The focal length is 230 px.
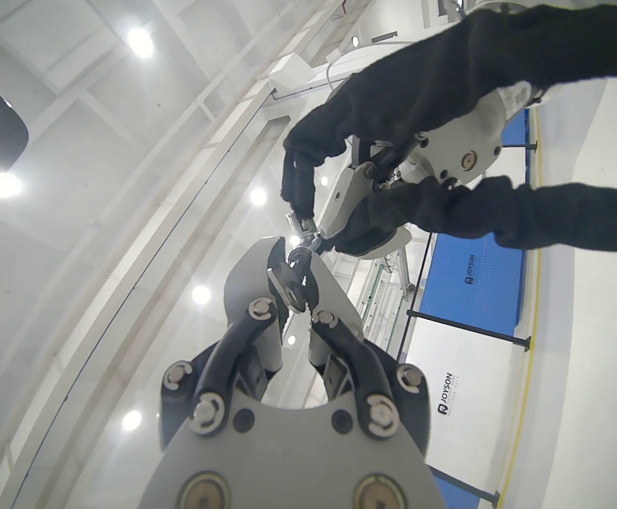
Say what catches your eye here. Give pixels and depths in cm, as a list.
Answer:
- lock (295,285): 12.9 cm
- key (298,222): 19.5 cm

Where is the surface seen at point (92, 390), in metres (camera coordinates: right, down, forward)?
(-2.448, 1.591, 2.596)

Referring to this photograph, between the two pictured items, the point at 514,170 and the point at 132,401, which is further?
the point at 132,401

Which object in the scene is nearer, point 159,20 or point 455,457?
point 455,457

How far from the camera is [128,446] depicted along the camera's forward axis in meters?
2.671

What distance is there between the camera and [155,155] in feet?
10.309

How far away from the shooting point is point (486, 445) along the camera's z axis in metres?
1.524

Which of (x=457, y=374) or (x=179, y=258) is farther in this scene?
(x=179, y=258)

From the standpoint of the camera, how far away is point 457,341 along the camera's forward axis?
209.1 cm

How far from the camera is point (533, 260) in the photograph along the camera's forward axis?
6.385 ft

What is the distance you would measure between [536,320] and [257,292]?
256.9cm

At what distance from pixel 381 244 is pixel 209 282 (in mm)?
3598

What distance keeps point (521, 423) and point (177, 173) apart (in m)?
4.487

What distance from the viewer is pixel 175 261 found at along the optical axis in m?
3.371

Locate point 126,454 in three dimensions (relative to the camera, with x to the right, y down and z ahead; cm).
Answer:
(-211.4, 245.7, 265.3)

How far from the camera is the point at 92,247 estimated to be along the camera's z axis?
2760 mm

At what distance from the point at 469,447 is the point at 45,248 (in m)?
4.458

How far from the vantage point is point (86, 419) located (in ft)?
8.205
